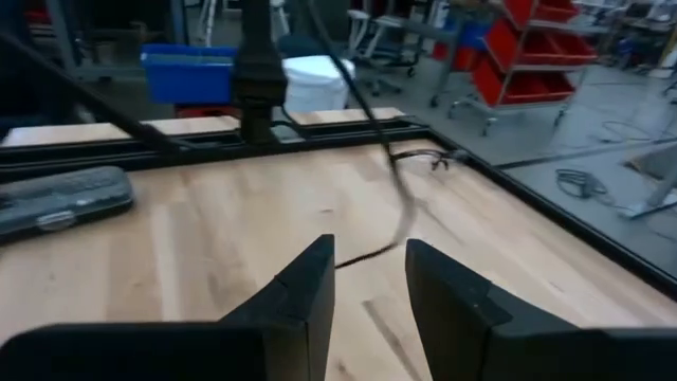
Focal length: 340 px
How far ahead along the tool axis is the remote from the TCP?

24.5 centimeters

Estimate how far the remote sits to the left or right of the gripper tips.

32.4 centimeters to the left

